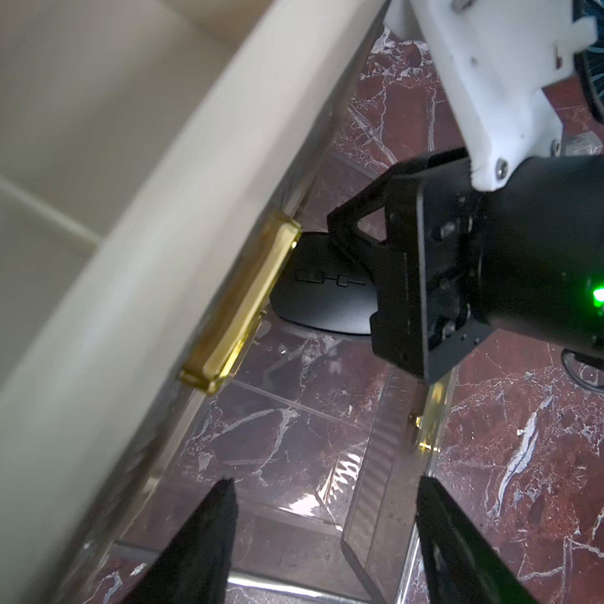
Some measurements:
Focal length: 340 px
How far should I advance the hand so its fingertips are level with the mouse at x=313, y=308 (inches)?
4.4 in
What is the lateral distance, with direction, from the gripper tips to the mouse at x=313, y=308 (inches)?
left by 0.3 in
